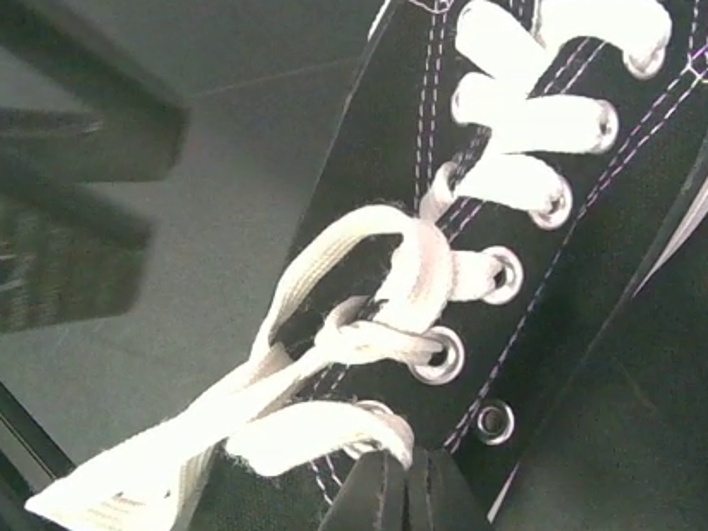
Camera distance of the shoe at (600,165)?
11.9 cm
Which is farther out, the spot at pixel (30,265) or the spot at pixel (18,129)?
the spot at pixel (18,129)
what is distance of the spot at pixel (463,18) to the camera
13.9 cm
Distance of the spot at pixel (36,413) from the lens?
22.4 cm
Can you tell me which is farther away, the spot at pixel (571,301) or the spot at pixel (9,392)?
the spot at pixel (9,392)
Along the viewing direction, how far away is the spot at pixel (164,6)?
22.5 cm
